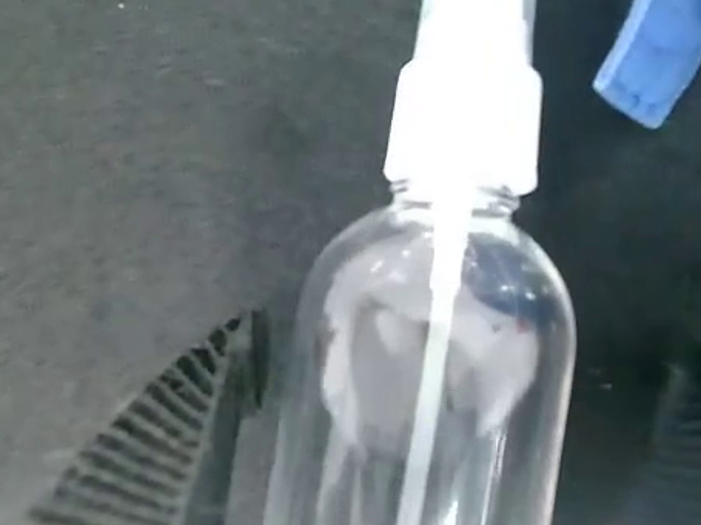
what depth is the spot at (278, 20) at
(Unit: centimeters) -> 13.7 centimeters
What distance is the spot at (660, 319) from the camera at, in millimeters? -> 116 millimeters
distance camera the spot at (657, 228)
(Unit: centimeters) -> 11.5 centimeters
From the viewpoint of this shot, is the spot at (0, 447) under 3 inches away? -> no
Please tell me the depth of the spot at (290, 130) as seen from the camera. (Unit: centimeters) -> 13.6 centimeters
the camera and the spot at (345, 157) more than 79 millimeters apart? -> yes
